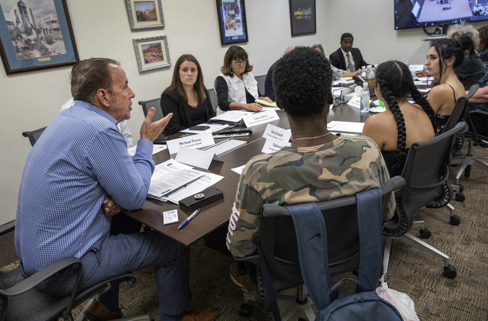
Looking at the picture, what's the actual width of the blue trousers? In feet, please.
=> 1.1 ft
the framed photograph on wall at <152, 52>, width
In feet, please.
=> 1.2 ft
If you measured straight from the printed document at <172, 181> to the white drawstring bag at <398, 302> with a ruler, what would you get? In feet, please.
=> 3.5 ft
